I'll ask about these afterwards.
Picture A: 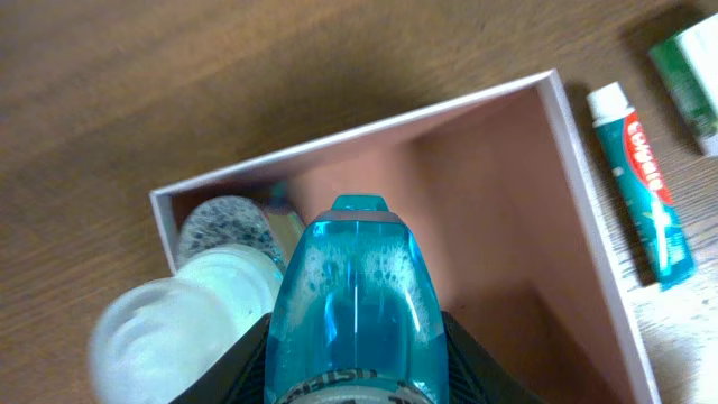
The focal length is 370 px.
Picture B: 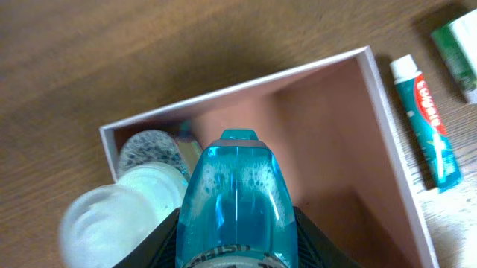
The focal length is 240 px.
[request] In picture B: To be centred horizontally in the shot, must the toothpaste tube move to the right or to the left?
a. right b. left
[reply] b.
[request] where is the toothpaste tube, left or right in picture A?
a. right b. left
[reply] a.
